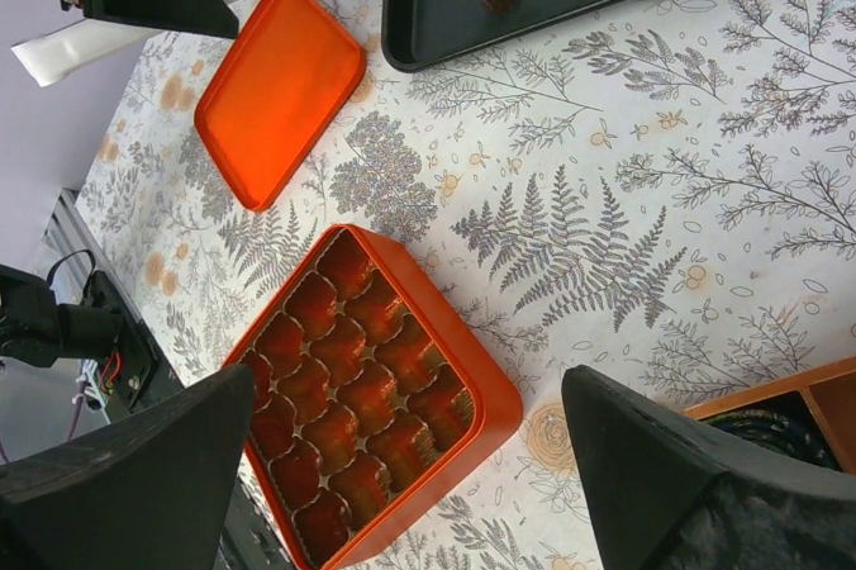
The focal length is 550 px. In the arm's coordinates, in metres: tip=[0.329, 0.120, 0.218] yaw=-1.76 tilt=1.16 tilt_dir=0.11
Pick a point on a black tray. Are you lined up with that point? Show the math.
Black tray: at (437, 31)
Spot straight below the gripper: (618, 396)
Error right in the picture ≈ -0.117 m
Error up in the picture ≈ 0.292 m
Picture right, in the arm's axes = (cos(yaw), sin(yaw)) = (cos(-1.76), sin(-1.76)) = (-0.188, -0.982)
Picture up, in the arm's axes = (-sin(yaw), cos(yaw)) = (0.982, -0.188)
Move = error right · picture right + error up · picture up = -0.117 · (-0.188, -0.982) + 0.292 · (0.982, -0.188) = (0.309, 0.060) m
Goal = tip + move = (0.329, 0.120) + (0.309, 0.060) = (0.638, 0.180) m
Length of the move = √(0.309² + 0.060²) = 0.315 m
Lined up (within 0.02 m)? 0.315 ≥ 0.02, so no
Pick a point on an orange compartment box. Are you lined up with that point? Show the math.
Orange compartment box: at (391, 393)
Spot straight below the gripper: (618, 396)
Error right in the picture ≈ -0.135 m
Error up in the picture ≈ 0.005 m
Picture right, in the arm's axes = (cos(yaw), sin(yaw)) = (cos(-1.76), sin(-1.76)) = (-0.188, -0.982)
Picture up, in the arm's axes = (-sin(yaw), cos(yaw)) = (0.982, -0.188)
Move = error right · picture right + error up · picture up = -0.135 · (-0.188, -0.982) + 0.005 · (0.982, -0.188) = (0.030, 0.132) m
Goal = tip + move = (0.329, 0.120) + (0.030, 0.132) = (0.359, 0.252) m
Length of the move = √(0.030² + 0.132²) = 0.135 m
Lined up (within 0.02 m)? 0.135 ≥ 0.02, so no
